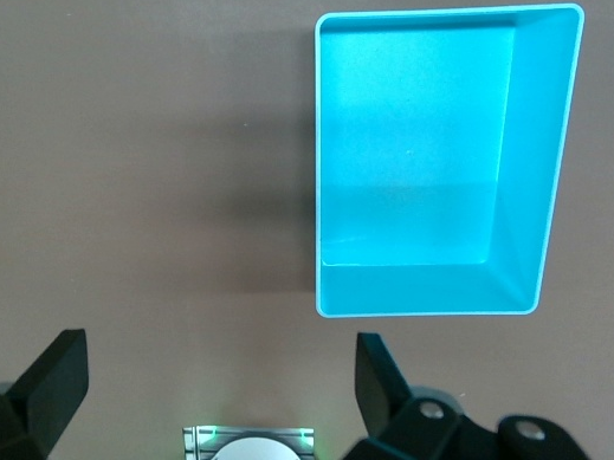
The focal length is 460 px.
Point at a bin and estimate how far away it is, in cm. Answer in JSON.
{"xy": [430, 160], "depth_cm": 55.3}
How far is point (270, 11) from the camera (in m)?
0.51
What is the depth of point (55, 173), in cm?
58.0
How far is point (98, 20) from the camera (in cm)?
52.4
